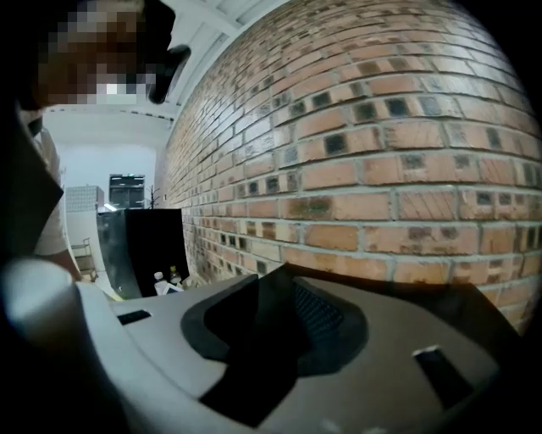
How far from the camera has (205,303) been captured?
6.0cm

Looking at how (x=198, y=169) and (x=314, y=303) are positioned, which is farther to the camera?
(x=198, y=169)

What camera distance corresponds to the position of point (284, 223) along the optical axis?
314 millimetres

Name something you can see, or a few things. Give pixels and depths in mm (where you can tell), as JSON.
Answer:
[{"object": "wall", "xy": [381, 153], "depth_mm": 173}, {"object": "dark cabinet", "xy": [140, 246]}]

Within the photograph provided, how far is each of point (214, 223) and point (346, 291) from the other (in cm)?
57.8

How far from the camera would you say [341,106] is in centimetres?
20.2

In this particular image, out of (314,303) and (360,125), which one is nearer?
(314,303)

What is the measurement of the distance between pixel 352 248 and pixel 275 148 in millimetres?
298

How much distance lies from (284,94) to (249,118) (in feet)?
0.473

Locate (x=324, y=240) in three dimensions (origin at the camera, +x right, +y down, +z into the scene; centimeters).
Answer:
(11.0, 5.6, 25.3)

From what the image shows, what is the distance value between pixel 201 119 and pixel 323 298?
100.0 cm

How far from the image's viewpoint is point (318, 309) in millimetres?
73

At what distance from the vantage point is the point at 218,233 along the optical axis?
541 mm

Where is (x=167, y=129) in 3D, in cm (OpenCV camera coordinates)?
(-184.9, -148.5, 162.2)

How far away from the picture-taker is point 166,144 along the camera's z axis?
1.857 metres

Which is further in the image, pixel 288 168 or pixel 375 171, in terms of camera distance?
pixel 288 168

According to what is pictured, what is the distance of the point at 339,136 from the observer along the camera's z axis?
0.712 ft

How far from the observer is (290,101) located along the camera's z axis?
0.899ft
